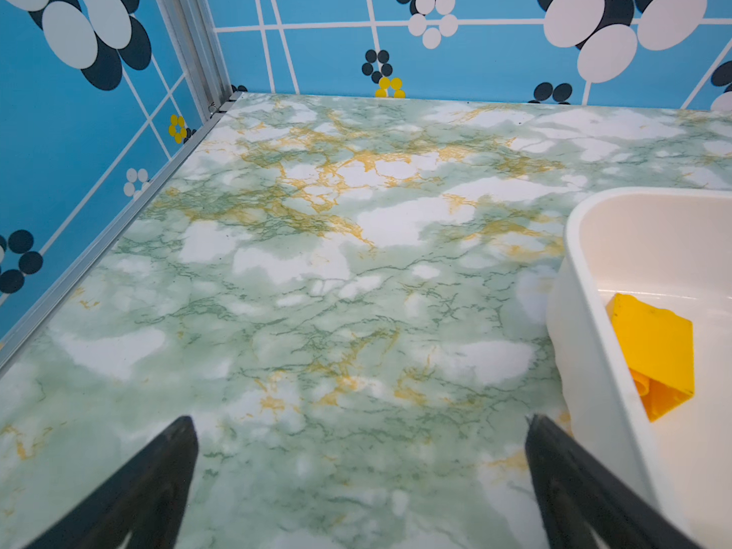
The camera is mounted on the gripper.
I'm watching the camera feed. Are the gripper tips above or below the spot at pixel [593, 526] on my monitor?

above

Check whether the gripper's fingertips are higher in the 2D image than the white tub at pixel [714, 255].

no

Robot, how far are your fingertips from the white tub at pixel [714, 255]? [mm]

about 225 millimetres

